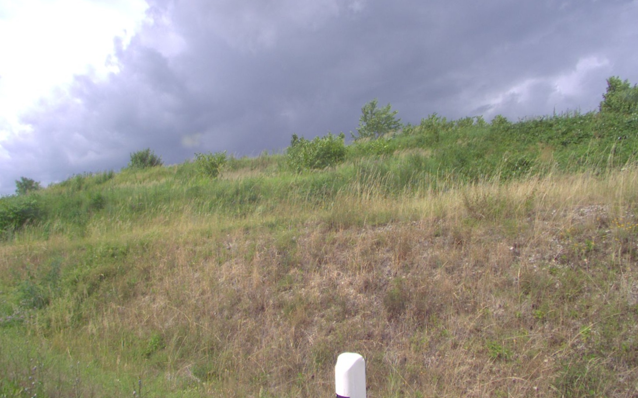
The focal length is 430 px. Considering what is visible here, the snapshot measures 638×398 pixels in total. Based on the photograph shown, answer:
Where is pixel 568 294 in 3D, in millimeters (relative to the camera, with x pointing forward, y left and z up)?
(4963, -2805, -1040)

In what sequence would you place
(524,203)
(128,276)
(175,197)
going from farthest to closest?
1. (175,197)
2. (128,276)
3. (524,203)

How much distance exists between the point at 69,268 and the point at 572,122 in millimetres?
20791

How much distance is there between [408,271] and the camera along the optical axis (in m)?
6.32

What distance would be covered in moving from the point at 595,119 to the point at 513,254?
17271 mm

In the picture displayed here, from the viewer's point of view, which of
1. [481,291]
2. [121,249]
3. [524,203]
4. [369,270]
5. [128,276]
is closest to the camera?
[481,291]

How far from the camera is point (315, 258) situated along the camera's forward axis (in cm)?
720

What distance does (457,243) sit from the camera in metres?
6.47

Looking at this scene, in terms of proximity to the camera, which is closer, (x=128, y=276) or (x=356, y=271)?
(x=356, y=271)

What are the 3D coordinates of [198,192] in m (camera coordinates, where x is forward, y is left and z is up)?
(19.46, 5.56, 0.30)

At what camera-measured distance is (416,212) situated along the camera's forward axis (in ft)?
26.6

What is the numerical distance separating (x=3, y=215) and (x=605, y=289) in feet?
86.0

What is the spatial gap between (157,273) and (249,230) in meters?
2.23

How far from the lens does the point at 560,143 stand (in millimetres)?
18010

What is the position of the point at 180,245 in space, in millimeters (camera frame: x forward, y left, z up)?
(9086, 2988, -972)

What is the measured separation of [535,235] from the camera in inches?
238

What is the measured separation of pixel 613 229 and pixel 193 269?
6777 mm

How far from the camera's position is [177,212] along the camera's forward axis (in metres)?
18.1

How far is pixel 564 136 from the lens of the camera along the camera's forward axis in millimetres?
18673

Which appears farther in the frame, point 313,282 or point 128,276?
point 128,276

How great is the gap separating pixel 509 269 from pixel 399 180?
973cm

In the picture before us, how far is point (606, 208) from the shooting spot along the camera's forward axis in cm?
609

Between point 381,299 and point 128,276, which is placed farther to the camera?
point 128,276
